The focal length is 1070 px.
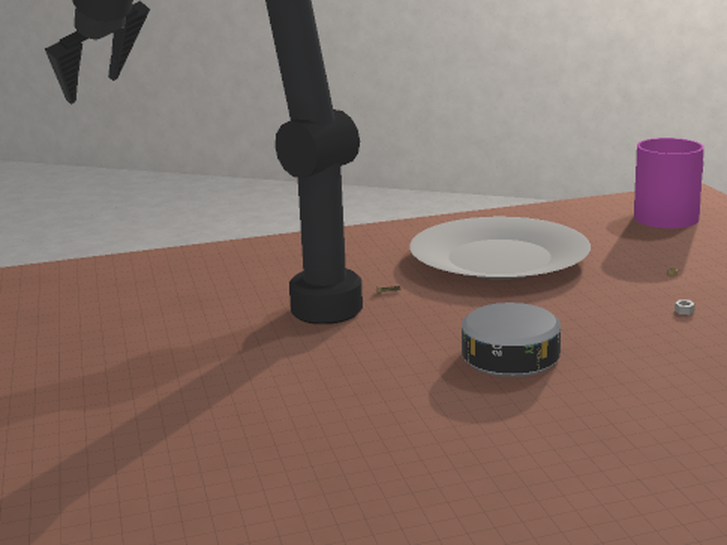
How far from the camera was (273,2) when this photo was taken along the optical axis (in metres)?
0.94

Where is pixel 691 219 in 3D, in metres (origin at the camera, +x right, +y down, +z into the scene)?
(0.383, -0.062, 1.231)

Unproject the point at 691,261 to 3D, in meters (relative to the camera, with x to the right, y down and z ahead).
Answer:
(0.350, -0.012, 1.126)

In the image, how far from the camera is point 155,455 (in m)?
0.80

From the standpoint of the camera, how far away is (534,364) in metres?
0.89

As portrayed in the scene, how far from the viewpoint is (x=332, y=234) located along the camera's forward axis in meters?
0.99

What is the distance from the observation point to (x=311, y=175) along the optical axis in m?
0.97

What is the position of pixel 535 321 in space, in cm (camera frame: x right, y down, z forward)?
(14.7, 4.2, 91.1)

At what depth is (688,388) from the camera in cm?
85.8

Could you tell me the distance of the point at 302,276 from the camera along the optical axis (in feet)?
3.39

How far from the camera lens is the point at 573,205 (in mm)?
1323

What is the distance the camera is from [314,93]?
95.2cm
